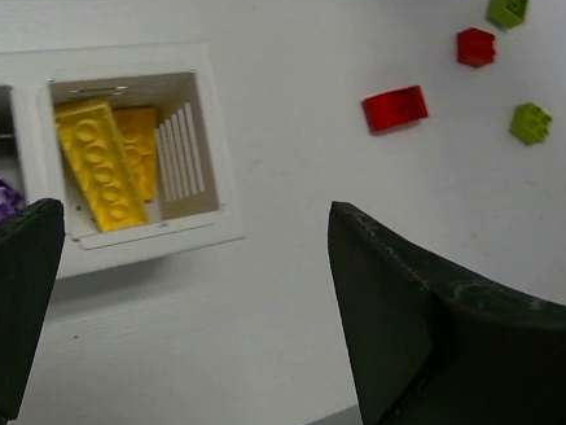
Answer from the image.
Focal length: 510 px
Facing the same way as the lens, would the yellow lego @ <87, 131> be off to your right or left? Format: JSON

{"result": "left"}

Are both of these false from the camera's view: 'the yellow lego @ <87, 131> is left of the gripper' and 'the gripper is right of the yellow lego @ <87, 131>'? Format: JSON

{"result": "no"}

